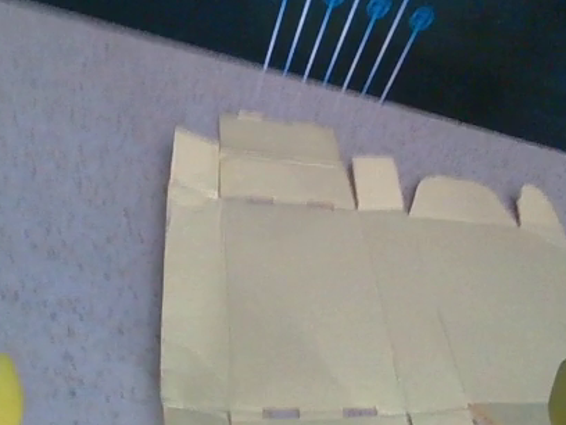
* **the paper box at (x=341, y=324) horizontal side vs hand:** right
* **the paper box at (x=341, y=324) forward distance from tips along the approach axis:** 0.19 m
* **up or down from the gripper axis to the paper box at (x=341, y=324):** down
